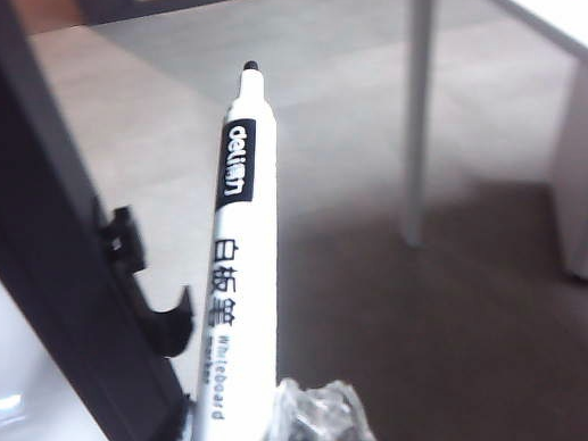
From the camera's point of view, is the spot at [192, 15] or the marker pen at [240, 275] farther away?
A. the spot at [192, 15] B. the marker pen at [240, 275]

A. the spot at [192, 15]

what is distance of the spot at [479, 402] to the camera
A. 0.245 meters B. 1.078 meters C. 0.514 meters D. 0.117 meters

B. 1.078 meters

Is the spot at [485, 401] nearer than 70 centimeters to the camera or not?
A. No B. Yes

A. No

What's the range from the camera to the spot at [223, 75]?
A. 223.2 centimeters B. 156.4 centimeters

A. 223.2 centimeters

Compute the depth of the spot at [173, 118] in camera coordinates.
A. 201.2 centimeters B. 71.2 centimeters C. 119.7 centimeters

A. 201.2 centimeters

